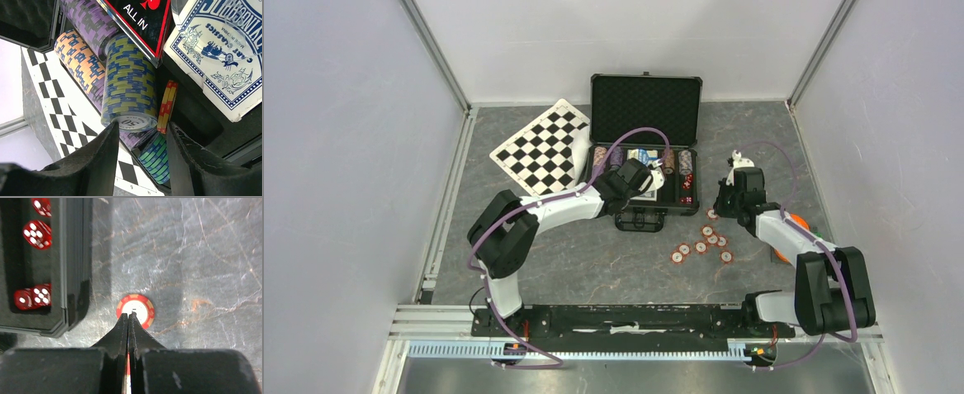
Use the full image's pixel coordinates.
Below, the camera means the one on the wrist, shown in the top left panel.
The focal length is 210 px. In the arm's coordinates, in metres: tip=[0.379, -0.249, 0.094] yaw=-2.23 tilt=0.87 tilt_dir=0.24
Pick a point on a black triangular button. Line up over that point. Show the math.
Black triangular button: pixel (142, 11)
Going straight down, the gripper lands at: (143, 125)
Error right in the image: about -0.007 m
Error up in the image: about 0.076 m
Image right, in the arm's axes = (cos(yaw), sin(yaw)) = (cos(-2.23), sin(-2.23)) = (-0.612, -0.790)
Image up, in the arm's axes = (-sin(yaw), cos(yaw)) = (0.790, -0.612)
Move = error right * image right + error up * image up = -0.007 * (-0.612, -0.790) + 0.076 * (0.790, -0.612) = (0.064, -0.041) m
New position = tip + move = (0.379, -0.249) + (0.064, -0.041) = (0.443, -0.290) m
Length of the move = sqrt(0.064^2 + (-0.041)^2) = 0.076 m
Already lined up (within 0.02 m)? 0.076 >= 0.02, so no
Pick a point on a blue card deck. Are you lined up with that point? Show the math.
Blue card deck: pixel (246, 56)
Going straight down, the gripper lands at: (143, 125)
Error right in the image: about 0.058 m
Error up in the image: about 0.055 m
Image right, in the arm's axes = (cos(yaw), sin(yaw)) = (cos(-2.23), sin(-2.23)) = (-0.612, -0.790)
Image up, in the arm's axes = (-sin(yaw), cos(yaw)) = (0.790, -0.612)
Move = error right * image right + error up * image up = 0.058 * (-0.612, -0.790) + 0.055 * (0.790, -0.612) = (0.008, -0.079) m
New position = tip + move = (0.379, -0.249) + (0.008, -0.079) = (0.387, -0.328) m
Length of the move = sqrt(0.008^2 + (-0.079)^2) = 0.079 m
Lined up (within 0.02 m)? 0.079 >= 0.02, so no
